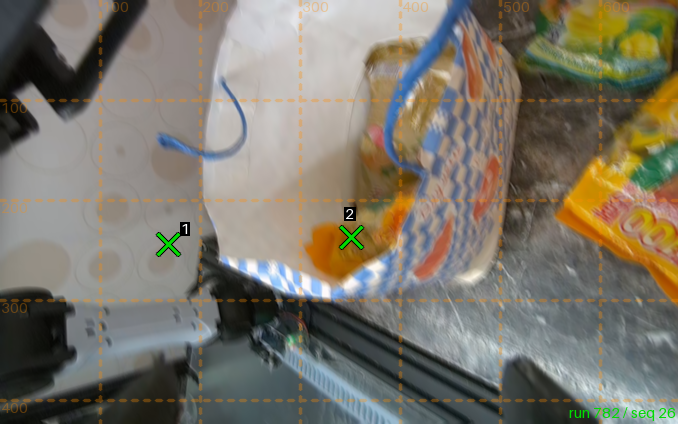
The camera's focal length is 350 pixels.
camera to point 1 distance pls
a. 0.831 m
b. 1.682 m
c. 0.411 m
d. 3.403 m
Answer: a. 0.831 m
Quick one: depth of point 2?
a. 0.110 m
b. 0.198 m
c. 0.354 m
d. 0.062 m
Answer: c. 0.354 m
